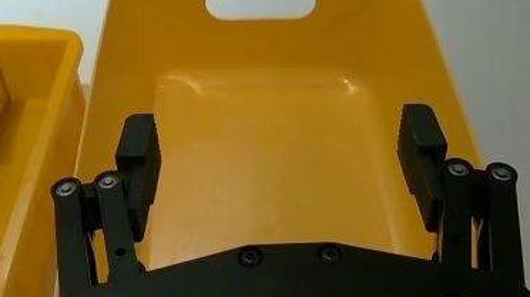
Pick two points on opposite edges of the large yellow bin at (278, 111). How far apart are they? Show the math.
Physical size ~ 21.2 cm
Edge pixels: (89, 114), (456, 99)
Size in the image = sqrt((456 - 89)**2 + (114 - 99)**2) = 367 px
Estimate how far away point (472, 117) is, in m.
0.454
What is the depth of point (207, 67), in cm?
45.9
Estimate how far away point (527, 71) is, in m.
0.489
